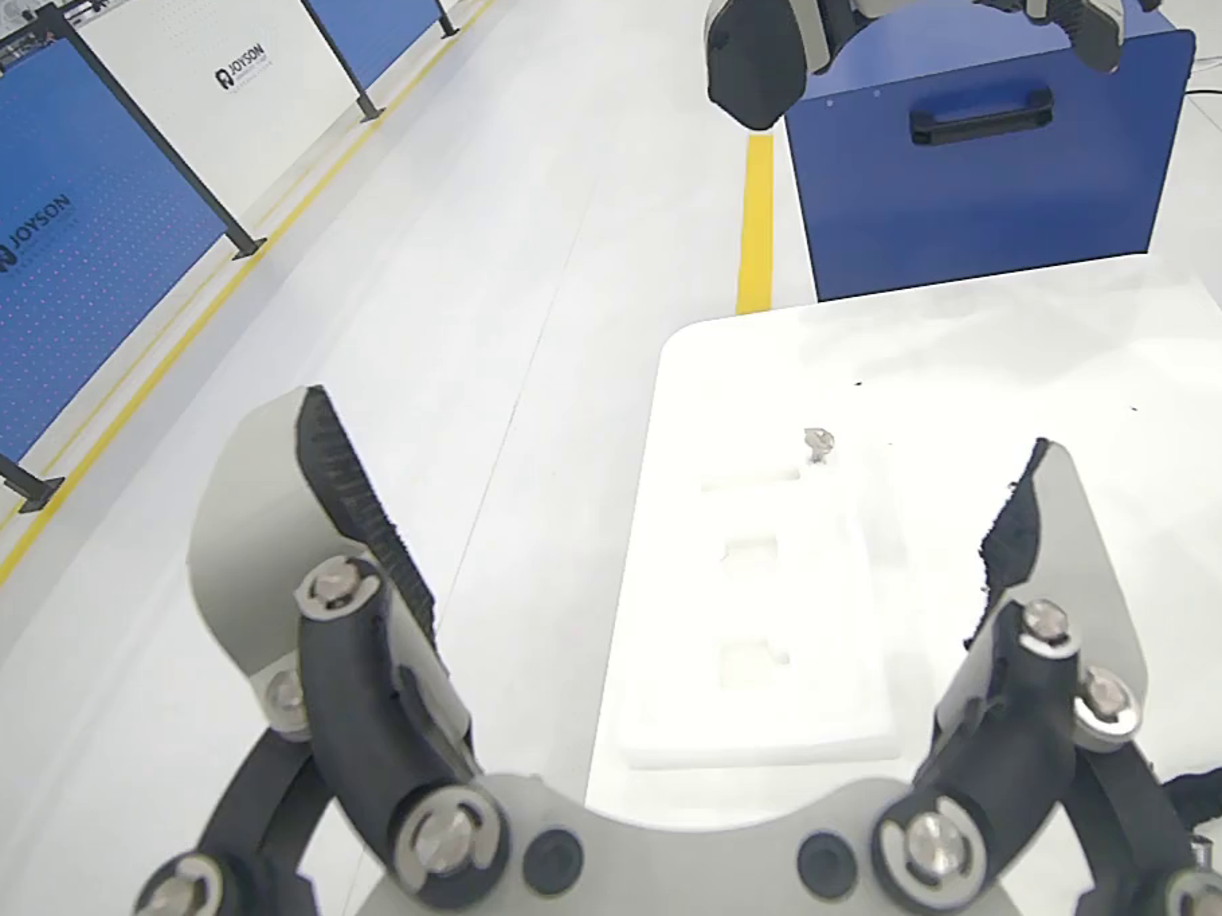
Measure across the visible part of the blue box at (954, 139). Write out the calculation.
Real size ≈ 40.4 cm
Endpoints: (794, 164), (1181, 104)
Size in the image = sqrt((1181 - 794)^2 + (164 - 104)^2) = 392 px
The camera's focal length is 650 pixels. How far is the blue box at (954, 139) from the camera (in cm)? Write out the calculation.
Distance from the camera = focal length * real size / size in the image = 650 * 40.4 / 392 = 67.0 cm
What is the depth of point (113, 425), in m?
2.32
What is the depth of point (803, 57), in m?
0.26
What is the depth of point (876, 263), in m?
0.83
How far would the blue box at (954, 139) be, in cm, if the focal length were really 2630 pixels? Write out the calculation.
Distance from the camera = focal length * real size / size in the image = 2630 * 40.4 / 392 = 271.1 cm
